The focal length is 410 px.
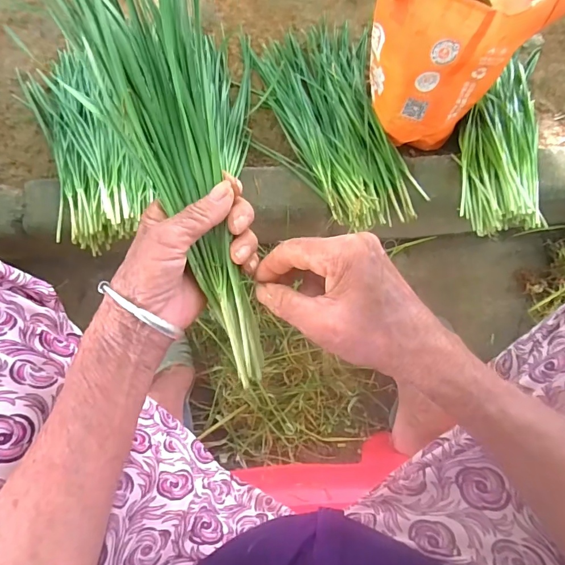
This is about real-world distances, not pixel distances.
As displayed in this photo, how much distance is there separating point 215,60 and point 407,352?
2.425 feet

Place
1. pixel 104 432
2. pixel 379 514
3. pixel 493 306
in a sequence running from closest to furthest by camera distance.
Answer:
pixel 104 432, pixel 379 514, pixel 493 306

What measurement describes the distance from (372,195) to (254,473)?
17.29 inches

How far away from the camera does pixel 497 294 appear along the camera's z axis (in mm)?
797

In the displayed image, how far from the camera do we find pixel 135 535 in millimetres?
277

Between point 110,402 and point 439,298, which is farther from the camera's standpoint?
point 439,298

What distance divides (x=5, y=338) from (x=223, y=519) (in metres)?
0.215

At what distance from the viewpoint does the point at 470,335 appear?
29.86 inches

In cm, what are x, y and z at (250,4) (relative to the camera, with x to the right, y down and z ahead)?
(-6.4, -55.5, 81.6)

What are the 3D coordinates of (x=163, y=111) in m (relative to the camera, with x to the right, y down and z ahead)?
(-0.081, -0.116, 0.278)

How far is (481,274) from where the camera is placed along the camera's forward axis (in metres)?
0.801

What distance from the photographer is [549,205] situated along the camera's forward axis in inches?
27.93

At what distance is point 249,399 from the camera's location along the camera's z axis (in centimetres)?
70.2

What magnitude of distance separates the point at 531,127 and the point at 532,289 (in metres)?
0.293

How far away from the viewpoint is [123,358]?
0.261 metres

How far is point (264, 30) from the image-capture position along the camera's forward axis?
0.805 m

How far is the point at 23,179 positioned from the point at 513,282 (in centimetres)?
92.2

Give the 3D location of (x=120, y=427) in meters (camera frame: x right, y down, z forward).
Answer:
(-0.102, 0.092, 0.259)

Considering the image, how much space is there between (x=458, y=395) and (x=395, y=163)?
522mm

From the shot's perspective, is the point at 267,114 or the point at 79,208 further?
the point at 267,114

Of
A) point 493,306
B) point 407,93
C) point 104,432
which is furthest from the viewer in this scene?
point 493,306

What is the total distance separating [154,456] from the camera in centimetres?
32.1

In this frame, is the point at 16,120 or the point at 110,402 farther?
the point at 16,120
